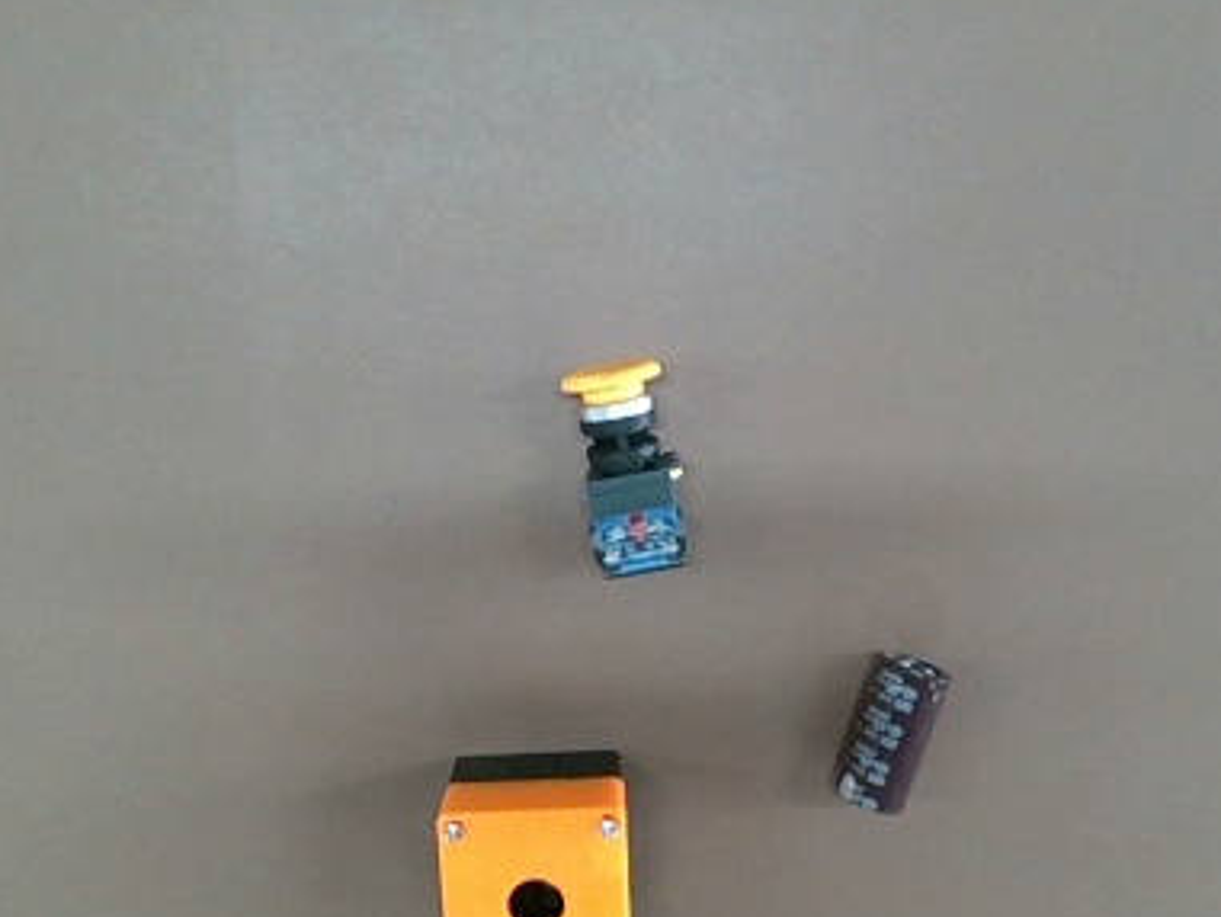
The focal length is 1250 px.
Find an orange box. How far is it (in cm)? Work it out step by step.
Location: (533, 825)
Edge pixels: (439, 879), (628, 871)
Span in pixels = sqrt((628 - 439)^2 + (879 - 871)^2) = 189 px
Physical span ≈ 7.2 cm
Distance = focal length * physical span / span in pixels = 1250 * 7.2 / 189 = 47.6 cm
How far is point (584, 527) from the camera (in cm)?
50.6
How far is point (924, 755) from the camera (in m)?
0.533
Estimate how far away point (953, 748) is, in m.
0.532
